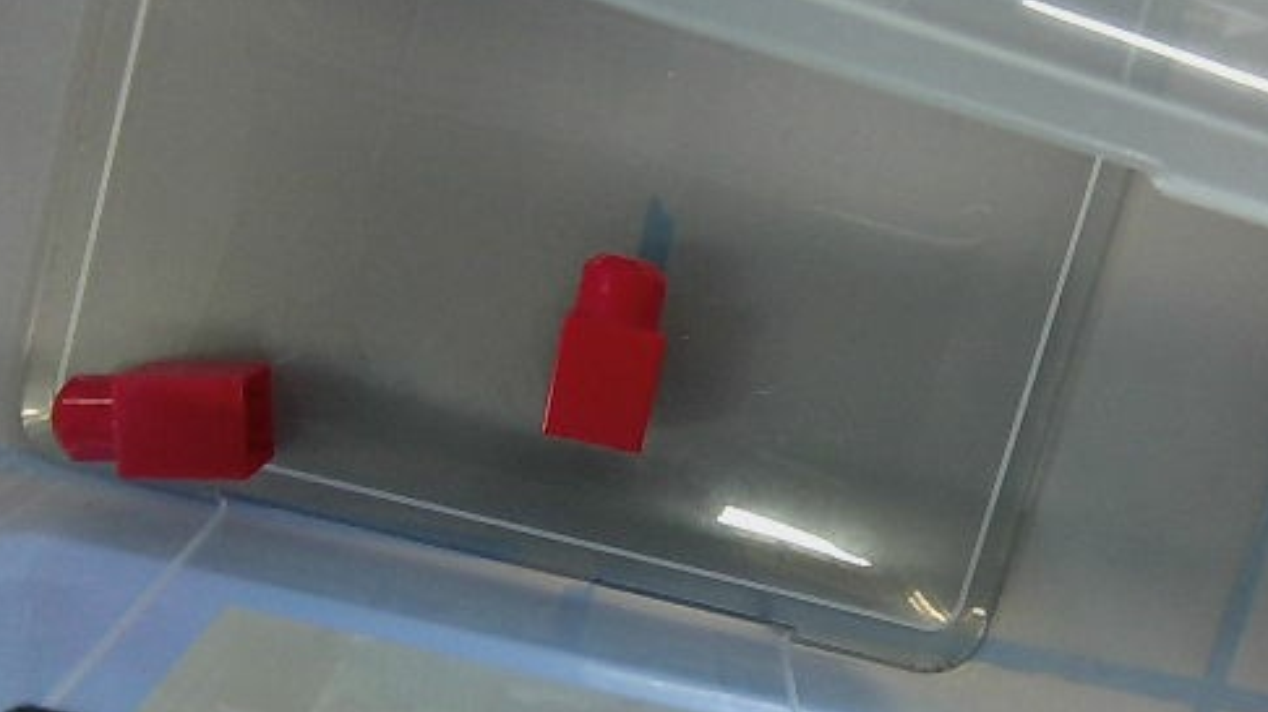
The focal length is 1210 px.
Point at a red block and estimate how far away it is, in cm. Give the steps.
Position in the image: (173, 423)
Edge pixels: (163, 363), (163, 478)
Size in pixels = 478 - 363 = 115 px
True size ≈ 3.3 cm
Depth = focal length * true size / size in pixels = 1210 * 3.3 / 115 = 34.7 cm
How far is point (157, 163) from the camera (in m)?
0.368
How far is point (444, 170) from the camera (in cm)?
38.0
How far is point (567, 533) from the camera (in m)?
0.401
